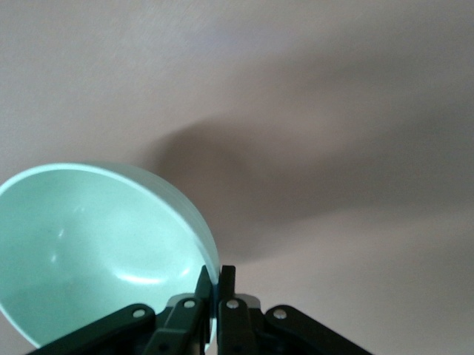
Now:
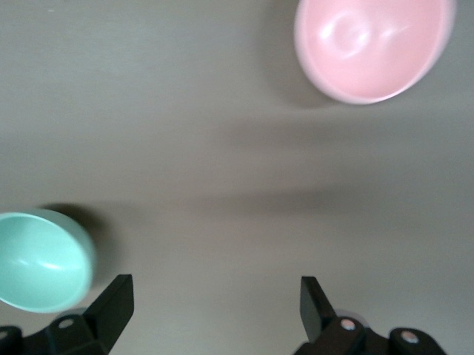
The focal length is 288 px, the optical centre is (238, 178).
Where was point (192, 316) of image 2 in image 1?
[306, 303]
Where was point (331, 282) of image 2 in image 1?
out of view
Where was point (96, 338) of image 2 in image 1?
on the gripper
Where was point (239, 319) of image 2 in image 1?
[380, 296]
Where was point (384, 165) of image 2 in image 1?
out of view
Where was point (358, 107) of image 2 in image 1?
out of view
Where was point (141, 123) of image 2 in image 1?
[143, 18]
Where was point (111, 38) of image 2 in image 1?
out of view
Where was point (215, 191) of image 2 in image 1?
[297, 100]
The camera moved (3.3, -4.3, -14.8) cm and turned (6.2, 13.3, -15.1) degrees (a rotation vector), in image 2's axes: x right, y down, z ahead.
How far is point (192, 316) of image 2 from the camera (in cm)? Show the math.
Match in image 1: (306, 303)
Lens distortion: small
With the camera's turn undone = (306, 303) rotated by (-6.2, -13.3, 15.1) degrees = (200, 345)
Shift in y = 345 - 316 = 29 px
Pixels from centre = 345 - 178 = 167 px
Depth = (focal length * move down - pixels from centre * move ahead) / shift = (288 * (-4.3) - 167 * (-14.8)) / 29 = (-1238.4 - (-2471.6)) / 29 = 1233.2 / 29 = 42.5 cm
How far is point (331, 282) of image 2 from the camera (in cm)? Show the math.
Match in image 1: out of view, so can't triangulate
Depth: about 40.4 cm
